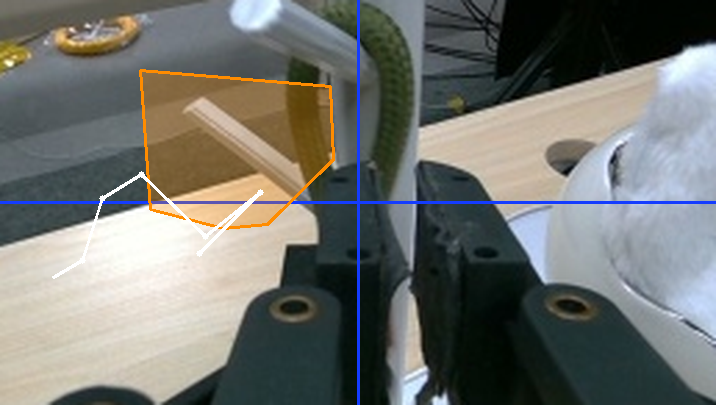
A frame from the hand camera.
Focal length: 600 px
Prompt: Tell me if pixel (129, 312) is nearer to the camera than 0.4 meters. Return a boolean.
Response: True

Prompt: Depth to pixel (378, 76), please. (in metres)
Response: Approximately 0.097 meters.

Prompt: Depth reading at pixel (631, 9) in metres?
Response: Approximately 1.332 meters.

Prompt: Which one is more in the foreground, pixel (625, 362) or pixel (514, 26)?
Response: Pixel (625, 362).

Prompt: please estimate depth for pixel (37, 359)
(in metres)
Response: Approximately 0.291 meters.

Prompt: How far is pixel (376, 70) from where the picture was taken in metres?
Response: Approximately 0.097 meters.

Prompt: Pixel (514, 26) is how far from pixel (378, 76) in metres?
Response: Approximately 1.433 meters.

